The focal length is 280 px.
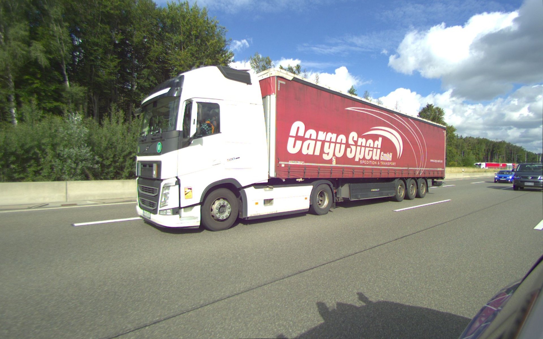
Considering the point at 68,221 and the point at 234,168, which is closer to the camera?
the point at 234,168

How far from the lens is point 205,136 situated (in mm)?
6332

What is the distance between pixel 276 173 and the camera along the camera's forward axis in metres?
7.62

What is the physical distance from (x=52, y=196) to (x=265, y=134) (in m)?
8.89

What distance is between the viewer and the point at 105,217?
7980mm

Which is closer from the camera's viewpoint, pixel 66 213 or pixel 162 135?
pixel 162 135

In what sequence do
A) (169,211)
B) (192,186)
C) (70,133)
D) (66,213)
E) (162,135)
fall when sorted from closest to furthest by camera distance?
1. (192,186)
2. (169,211)
3. (162,135)
4. (66,213)
5. (70,133)

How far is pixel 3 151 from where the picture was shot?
2058cm

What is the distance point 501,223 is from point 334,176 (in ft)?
15.1

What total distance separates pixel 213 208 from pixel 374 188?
23.2 feet

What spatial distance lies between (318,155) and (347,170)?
162 cm

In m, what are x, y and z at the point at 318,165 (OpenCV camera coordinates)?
(1.58, -0.04, 8.69)

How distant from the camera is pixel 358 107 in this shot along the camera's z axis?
33.5 ft

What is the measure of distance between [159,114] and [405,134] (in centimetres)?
1063

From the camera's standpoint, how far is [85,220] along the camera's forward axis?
7.58 meters

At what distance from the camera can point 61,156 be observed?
78.1 ft

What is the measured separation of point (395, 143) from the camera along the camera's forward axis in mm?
12125

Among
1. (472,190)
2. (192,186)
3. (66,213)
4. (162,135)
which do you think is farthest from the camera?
(472,190)

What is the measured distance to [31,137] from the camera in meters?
22.2

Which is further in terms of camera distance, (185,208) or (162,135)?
(162,135)

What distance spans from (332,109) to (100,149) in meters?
23.7

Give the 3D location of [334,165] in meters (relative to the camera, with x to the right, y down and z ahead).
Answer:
(2.18, -0.01, 9.21)

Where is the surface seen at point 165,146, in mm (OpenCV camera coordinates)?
(-2562, -467, 7015)
